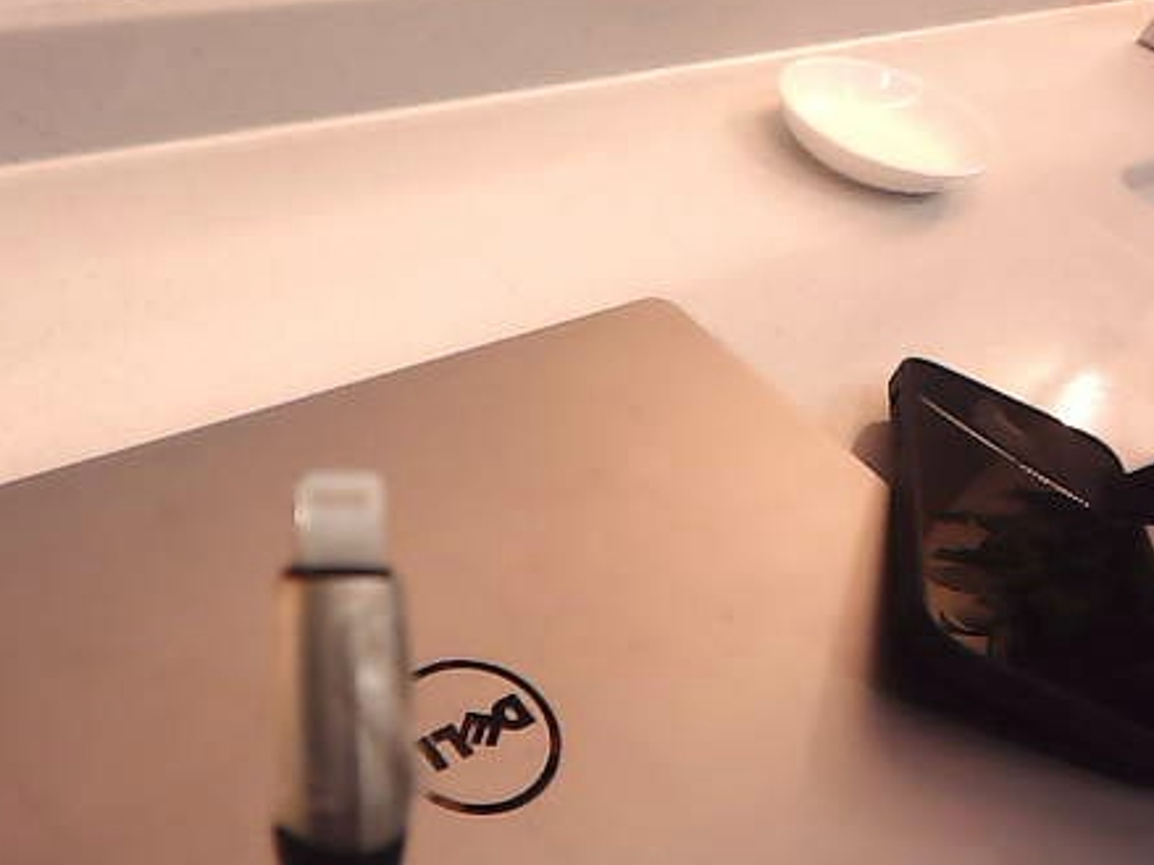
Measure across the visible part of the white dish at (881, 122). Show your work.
Real size ≈ 9.7 cm
Edge pixels: (780, 102), (977, 151)
Size in pixels = sqrt((977 - 780)^2 + (151 - 102)^2) = 203 px
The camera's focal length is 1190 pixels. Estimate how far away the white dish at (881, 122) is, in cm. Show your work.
Distance = focal length * real size / size in pixels = 1190 * 9.7 / 203 = 56.9 cm
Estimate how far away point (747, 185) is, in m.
0.510
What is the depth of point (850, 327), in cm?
44.7
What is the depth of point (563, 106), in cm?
52.8
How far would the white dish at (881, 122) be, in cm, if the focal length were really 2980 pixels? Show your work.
Distance = focal length * real size / size in pixels = 2980 * 9.7 / 203 = 142.4 cm
